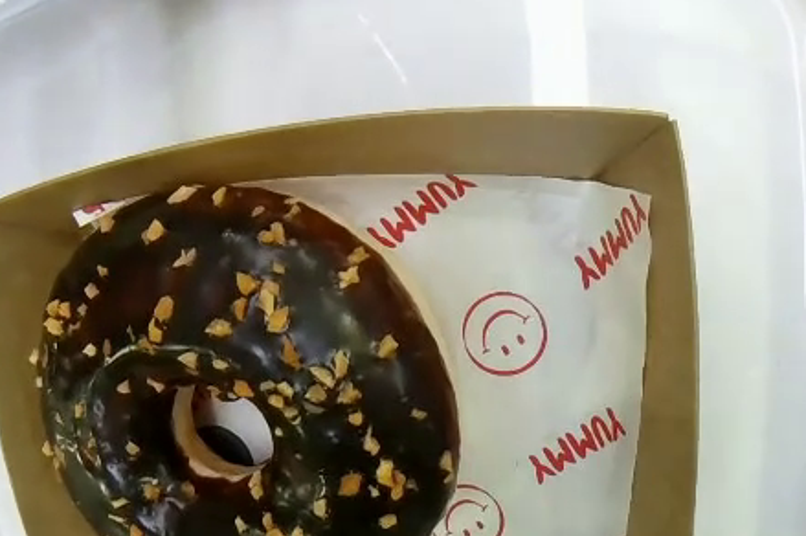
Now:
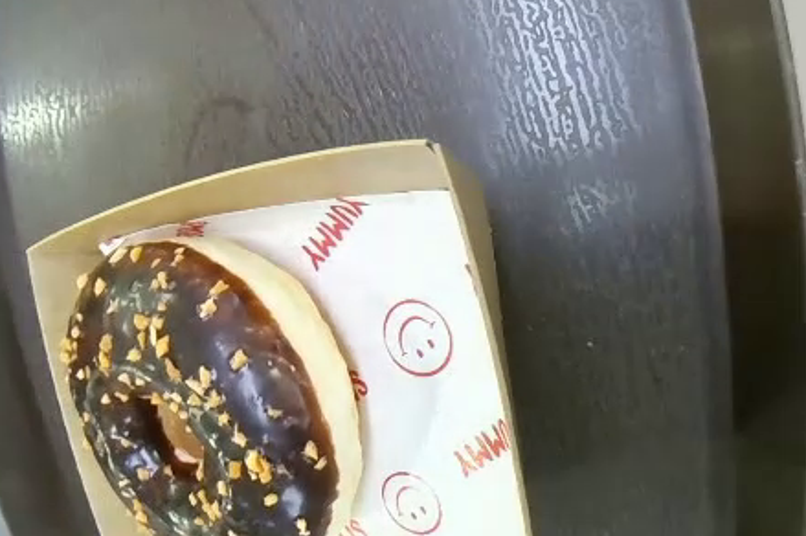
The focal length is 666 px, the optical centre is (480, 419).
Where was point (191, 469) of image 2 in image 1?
moved
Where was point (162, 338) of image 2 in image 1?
moved
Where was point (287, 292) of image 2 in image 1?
moved
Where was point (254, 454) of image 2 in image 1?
moved
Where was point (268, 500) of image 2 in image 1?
moved
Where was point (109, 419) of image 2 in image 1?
moved
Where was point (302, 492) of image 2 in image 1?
moved
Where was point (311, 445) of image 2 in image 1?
moved
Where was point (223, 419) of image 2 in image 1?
moved
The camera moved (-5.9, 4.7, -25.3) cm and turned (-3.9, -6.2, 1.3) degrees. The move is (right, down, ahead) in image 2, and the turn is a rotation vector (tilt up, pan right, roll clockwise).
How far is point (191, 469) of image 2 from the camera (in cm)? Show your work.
In image 1: it moved, so can't triangulate
Estimated depth ≈ 14.9 cm
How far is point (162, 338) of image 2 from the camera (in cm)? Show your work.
In image 1: it moved, so can't triangulate
Estimated depth ≈ 12.8 cm
